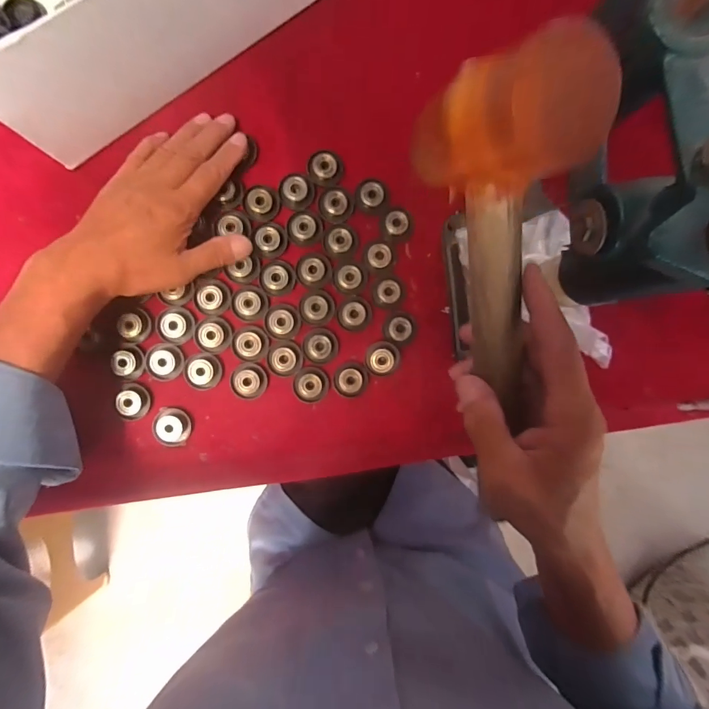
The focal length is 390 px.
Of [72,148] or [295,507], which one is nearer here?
[72,148]

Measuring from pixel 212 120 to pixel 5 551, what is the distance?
37.0cm

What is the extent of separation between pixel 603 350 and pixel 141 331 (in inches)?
16.03

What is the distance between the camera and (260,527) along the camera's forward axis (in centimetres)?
50.1

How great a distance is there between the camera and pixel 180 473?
14.22 inches

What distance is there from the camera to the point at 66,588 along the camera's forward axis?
93.1 centimetres

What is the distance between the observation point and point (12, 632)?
24.4 centimetres

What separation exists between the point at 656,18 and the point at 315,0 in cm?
29.8

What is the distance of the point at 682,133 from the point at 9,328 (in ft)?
1.35

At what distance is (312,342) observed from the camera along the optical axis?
14.17 inches

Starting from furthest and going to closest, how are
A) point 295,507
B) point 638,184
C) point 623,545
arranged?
point 623,545
point 295,507
point 638,184

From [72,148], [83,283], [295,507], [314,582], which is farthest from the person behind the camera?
[295,507]

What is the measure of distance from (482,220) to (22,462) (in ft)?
1.10

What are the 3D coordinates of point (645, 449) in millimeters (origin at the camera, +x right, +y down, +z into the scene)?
(898, 293, 1205)

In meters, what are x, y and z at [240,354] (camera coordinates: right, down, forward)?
(-0.104, 0.000, 0.355)

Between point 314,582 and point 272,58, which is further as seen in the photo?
point 314,582

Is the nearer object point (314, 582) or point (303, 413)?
point (303, 413)

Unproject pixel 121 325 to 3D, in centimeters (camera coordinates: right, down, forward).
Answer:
(-20.7, -2.6, 34.6)

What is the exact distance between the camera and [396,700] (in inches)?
9.44

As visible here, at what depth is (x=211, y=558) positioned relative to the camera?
1277mm

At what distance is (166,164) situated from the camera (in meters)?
0.32

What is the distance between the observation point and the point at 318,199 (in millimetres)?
361

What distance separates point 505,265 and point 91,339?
346 millimetres
